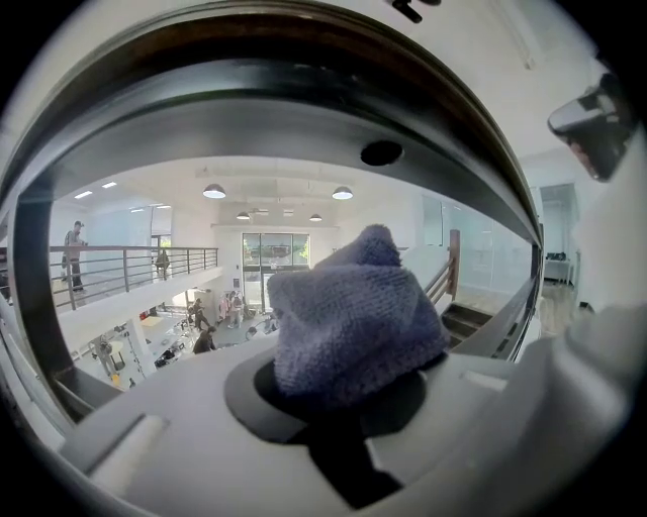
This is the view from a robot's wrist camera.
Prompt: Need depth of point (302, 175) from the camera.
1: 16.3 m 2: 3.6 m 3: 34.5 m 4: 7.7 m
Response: 2

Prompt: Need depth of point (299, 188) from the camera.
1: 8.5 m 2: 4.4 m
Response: 2

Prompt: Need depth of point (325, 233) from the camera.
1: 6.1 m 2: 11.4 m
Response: 1

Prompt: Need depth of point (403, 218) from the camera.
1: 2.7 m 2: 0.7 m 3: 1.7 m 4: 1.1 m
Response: 1

